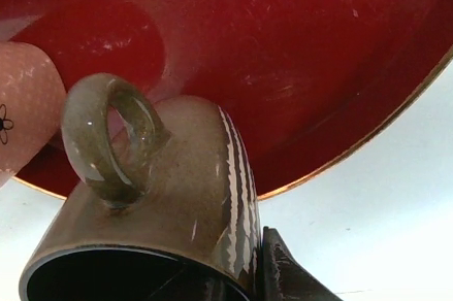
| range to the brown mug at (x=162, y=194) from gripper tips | 50 millimetres. |
